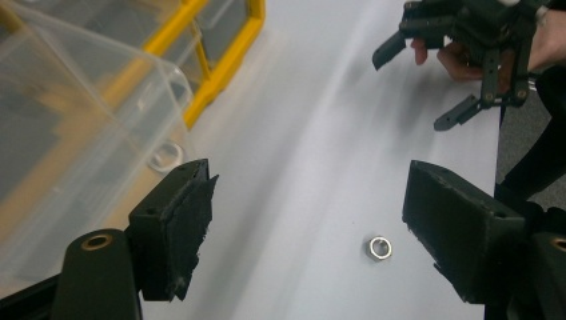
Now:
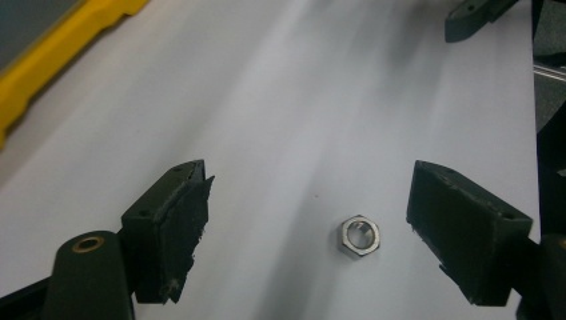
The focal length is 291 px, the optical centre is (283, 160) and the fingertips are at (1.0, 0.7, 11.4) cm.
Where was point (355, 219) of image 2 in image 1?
[377, 238]
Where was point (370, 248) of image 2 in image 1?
[386, 255]
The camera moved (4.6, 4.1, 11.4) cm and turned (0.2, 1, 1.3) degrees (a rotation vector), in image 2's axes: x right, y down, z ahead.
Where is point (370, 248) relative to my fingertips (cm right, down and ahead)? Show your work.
In image 1: (386, 255)
Lens distortion: small
With the camera's turn undone = (386, 255) rotated by (-0.2, -1, -1.3) degrees = (383, 253)
Disparity in x = 383 − 370 = 13 px
Pixels from centre = 383 − 283 = 100 px
Depth = (focal length × move right − pixels from centre × move ahead) / disparity = (291 × 4.6 − 100 × 11.4) / 13 = (1338.6 − 1140) / 13 = 198.6 / 13 = 15.3 cm
Right of the camera = (x − centre x) × depth / focal length = (370 − 283) × 15.3 / 291 = 4.6 cm
Down from the camera = (y − centre y) × depth / focal length = (248 − 160) × 15.3 / 291 = 4.6 cm
From the fingertips = (right, down, depth) − fingertips = (4.6, 4.6, 15.3) − (1.0, 0.7, 11.4) = (3.6, 3.9, 3.9) cm
Between the fingers? no
